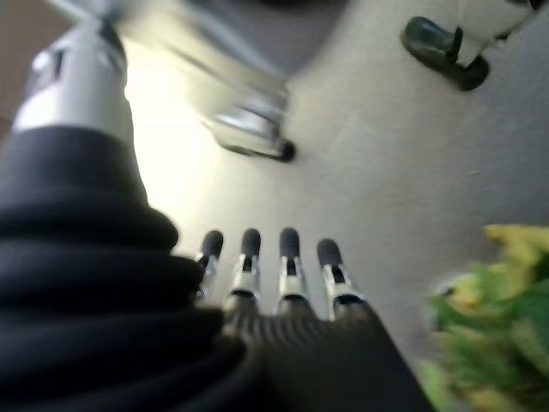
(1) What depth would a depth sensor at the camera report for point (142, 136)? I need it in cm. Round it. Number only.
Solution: 57
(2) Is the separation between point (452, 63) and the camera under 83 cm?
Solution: yes
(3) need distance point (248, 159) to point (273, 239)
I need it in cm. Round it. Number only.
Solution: 18
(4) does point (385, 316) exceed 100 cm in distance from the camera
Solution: no
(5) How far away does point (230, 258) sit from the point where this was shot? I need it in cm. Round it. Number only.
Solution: 56
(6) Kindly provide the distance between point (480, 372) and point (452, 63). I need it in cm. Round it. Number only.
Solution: 52
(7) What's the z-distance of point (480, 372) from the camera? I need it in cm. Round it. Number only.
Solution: 34
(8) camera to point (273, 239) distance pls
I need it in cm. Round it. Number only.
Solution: 56
